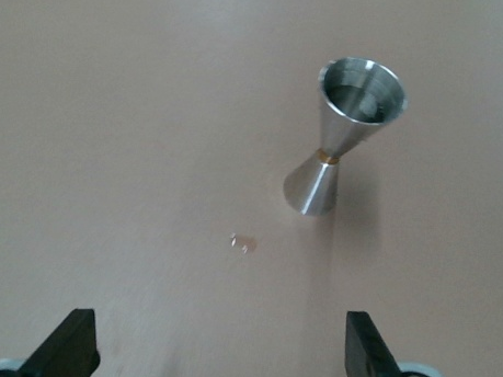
Question: How far in the gripper's pointing direction does the jigger near (363, 95) lie beyond the fingertips (cm)?
Answer: 9.7

Question: How far do I shift left or right to line up with the jigger near (363, 95) (cm)? Count right as positive.
Answer: 7.8

Question: For the tool to point directly at the jigger near (363, 95), does it move up or down in the camera picture?
Answer: up

